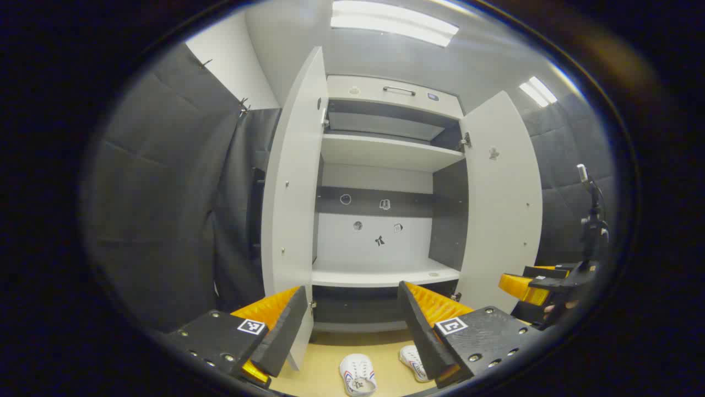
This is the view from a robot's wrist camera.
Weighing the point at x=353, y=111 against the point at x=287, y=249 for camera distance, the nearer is the point at x=287, y=249.
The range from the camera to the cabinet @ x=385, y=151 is sixty-one centimetres.
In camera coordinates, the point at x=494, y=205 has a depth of thirty-eight centimetres.
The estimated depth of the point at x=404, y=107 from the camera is fifty-seven centimetres.
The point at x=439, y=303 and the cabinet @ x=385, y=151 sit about fifty-nine centimetres from each other.
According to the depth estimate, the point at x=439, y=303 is nine centimetres from the camera.
